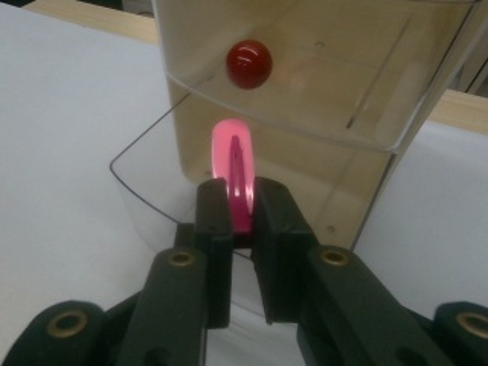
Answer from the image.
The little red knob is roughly 0.016 metres across.
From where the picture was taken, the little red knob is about 0.117 metres away.
